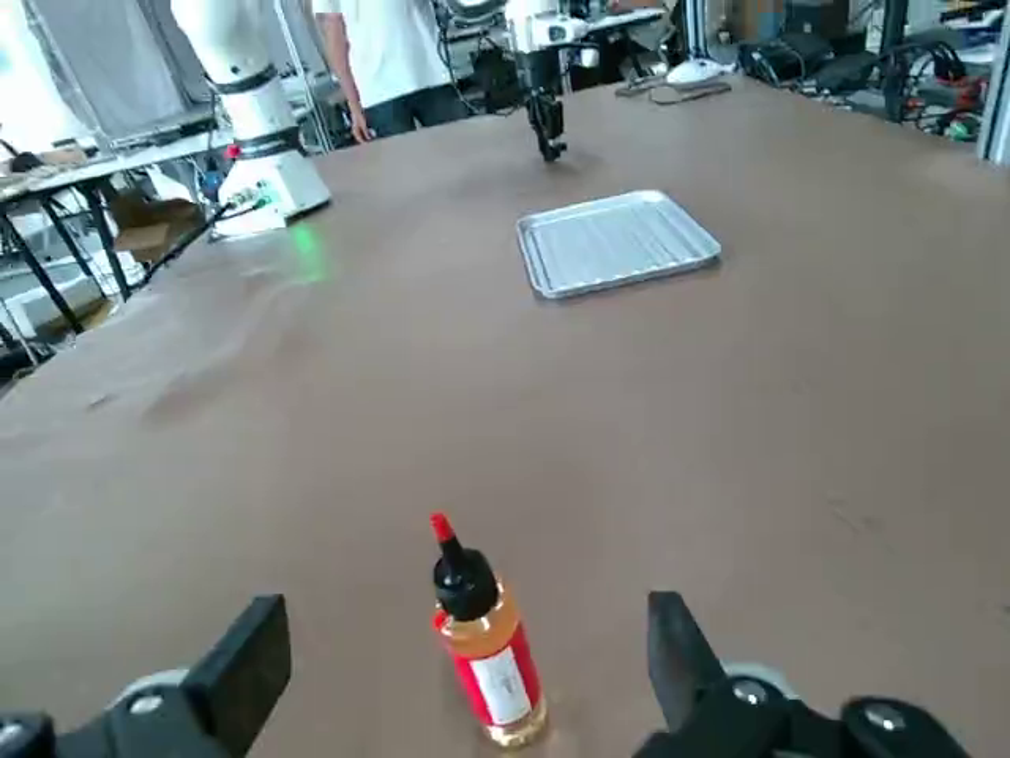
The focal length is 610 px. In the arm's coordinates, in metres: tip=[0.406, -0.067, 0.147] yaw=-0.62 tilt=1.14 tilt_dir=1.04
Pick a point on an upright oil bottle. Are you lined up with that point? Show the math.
Upright oil bottle: at (488, 645)
Spot straight below the gripper: below the image
Offset right in the image ≈ -0.014 m
Offset up in the image ≈ 0.038 m
Image right, in the arm's axes = (cos(yaw), sin(yaw)) = (cos(-0.62), sin(-0.62)) = (0.814, -0.581)
Image up, in the arm's axes = (-sin(yaw), cos(yaw)) = (0.581, 0.814)
Move = offset right × image right + offset up × image up = -0.014 × (0.814, -0.581) + 0.038 × (0.581, 0.814) = (0.011, 0.039) m
New position = tip + move = (0.406, -0.067) + (0.011, 0.039) = (0.417, -0.028) m
Length of the move = √(0.011² + 0.039²) = 0.041 m
Lined up (within 0.02 m)? 0.041 ≥ 0.02, so no
